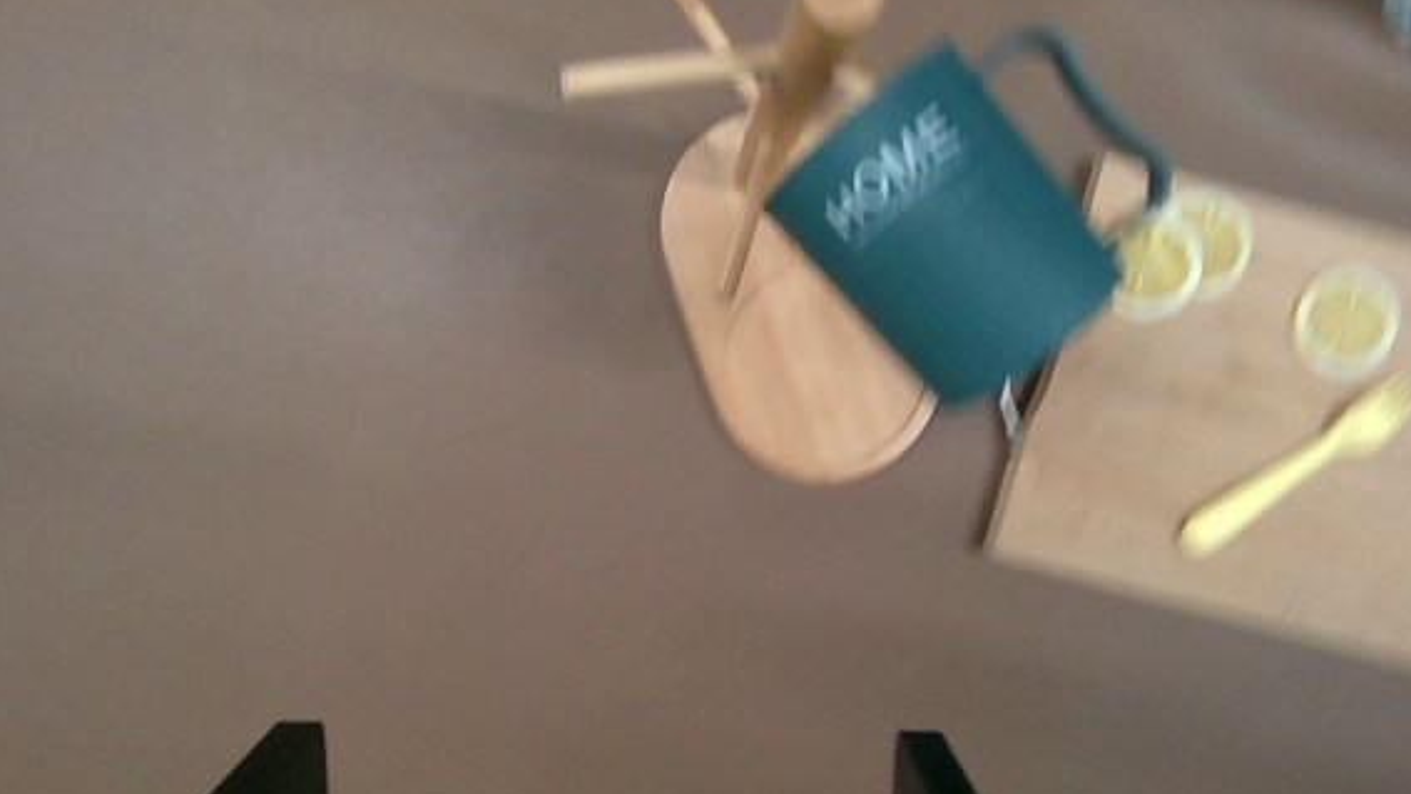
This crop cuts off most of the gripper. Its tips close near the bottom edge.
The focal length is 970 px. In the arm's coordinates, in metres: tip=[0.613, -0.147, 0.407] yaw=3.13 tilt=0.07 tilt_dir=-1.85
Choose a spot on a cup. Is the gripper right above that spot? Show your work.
Cup: at (944, 225)
Spot straight below the gripper: (644, 512)
Offset right in the image ≈ 0.096 m
Offset up in the image ≈ 0.116 m
Image right, in the arm's axes = (cos(yaw), sin(yaw)) = (cos(3.13), sin(3.13)) = (-1.000, 0.012)
Image up, in the arm's axes = (-sin(yaw), cos(yaw)) = (-0.012, -1.000)
Move = offset right × image right + offset up × image up = 0.096 × (-1.000, 0.012) + 0.116 × (-0.012, -1.000) = (-0.097, -0.115) m
Goal = tip + move = (0.613, -0.147) + (-0.097, -0.115) = (0.516, -0.262) m
Distance to move = √((-0.097)² + (-0.115)²) = 0.150 m
Lined up (within 0.02 m)? 0.150 ≥ 0.02, so no
